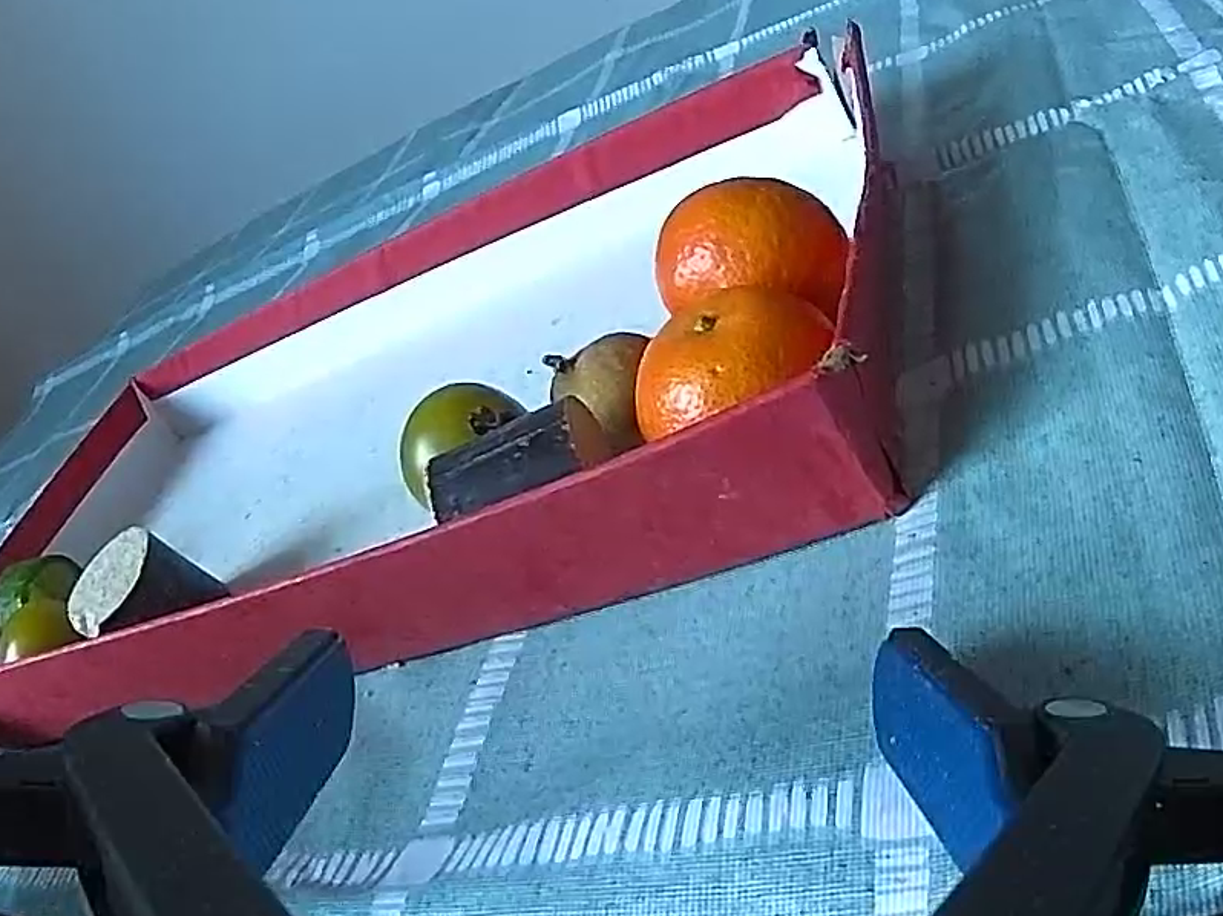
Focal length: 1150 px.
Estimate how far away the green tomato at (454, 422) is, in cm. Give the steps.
True size ≈ 2.9 cm
Opposite edges: (403, 474), (490, 387)
Size in pixels = √((490 - 403)² + (474 - 387)²) = 123 px
Distance = focal length × true size / size in pixels = 1150 × 2.9 / 123 = 27.1 cm
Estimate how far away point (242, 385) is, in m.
0.442
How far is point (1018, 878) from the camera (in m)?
0.066
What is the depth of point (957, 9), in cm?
41.5
